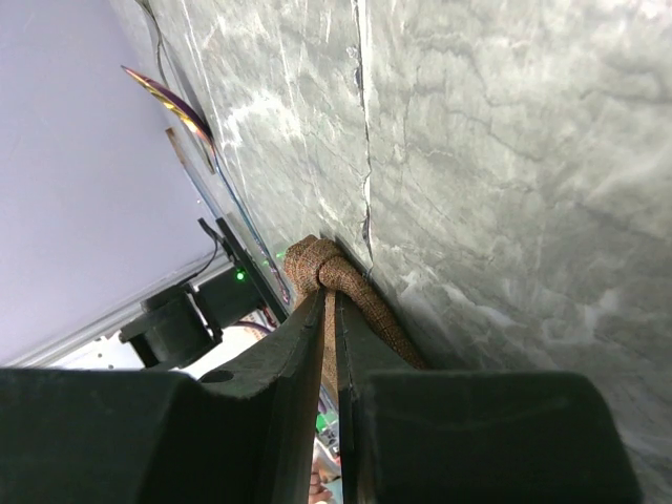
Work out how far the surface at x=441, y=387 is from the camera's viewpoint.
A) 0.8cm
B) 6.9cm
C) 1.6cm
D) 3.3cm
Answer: D
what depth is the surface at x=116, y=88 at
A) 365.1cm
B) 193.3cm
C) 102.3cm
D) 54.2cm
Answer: D
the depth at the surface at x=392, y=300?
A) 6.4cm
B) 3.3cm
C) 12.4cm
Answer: C
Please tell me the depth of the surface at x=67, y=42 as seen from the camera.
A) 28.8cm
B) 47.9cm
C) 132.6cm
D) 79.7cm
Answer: B
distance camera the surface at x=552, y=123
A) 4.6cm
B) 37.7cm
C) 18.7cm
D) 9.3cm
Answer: A
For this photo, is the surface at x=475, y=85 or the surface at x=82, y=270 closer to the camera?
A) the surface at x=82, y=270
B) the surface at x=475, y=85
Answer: B
